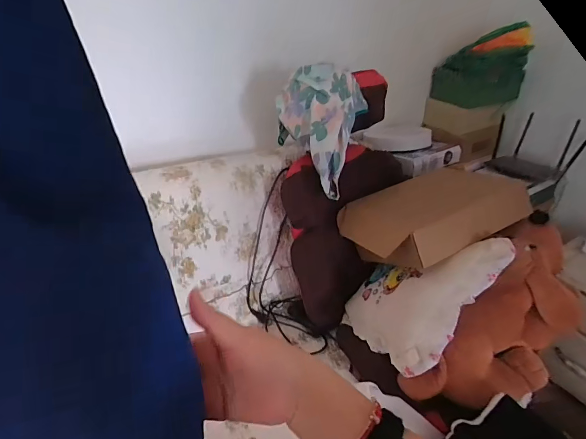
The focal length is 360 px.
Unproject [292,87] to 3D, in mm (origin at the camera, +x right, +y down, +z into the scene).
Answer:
(-2, -314, 854)

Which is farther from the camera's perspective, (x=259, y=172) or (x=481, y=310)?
(x=259, y=172)

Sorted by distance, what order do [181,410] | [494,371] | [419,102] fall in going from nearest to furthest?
[181,410] < [494,371] < [419,102]

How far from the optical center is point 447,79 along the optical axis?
4.851ft

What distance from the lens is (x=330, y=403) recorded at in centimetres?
28.3

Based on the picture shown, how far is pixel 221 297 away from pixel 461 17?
1366 mm

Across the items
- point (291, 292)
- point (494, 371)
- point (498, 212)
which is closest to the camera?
point (494, 371)

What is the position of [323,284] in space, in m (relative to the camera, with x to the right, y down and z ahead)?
(0.084, 0.179, 0.993)

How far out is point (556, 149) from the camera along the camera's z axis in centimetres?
143.4

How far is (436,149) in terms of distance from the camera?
127.3 cm

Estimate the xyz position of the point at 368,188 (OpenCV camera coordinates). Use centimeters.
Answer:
(23.1, -9.5, 110.6)

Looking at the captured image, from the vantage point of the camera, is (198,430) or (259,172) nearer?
(198,430)

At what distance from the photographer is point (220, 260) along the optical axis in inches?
37.35

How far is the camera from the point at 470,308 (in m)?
0.818

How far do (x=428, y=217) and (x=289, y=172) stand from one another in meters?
0.397

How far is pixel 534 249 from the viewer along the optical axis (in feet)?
2.925

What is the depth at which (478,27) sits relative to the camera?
1317 mm

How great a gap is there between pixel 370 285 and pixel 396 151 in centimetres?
53.8

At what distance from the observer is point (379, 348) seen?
0.863 metres

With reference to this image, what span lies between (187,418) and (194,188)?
693 millimetres

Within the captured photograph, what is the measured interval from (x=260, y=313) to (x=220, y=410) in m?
0.733

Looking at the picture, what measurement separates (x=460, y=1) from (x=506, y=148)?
2.240 ft

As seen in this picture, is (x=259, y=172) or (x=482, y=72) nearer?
(x=259, y=172)
